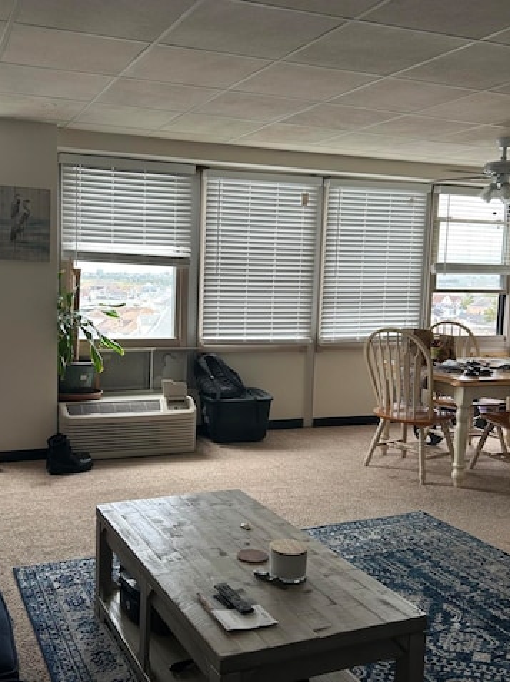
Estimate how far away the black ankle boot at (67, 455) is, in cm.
456.6
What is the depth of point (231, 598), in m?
1.875
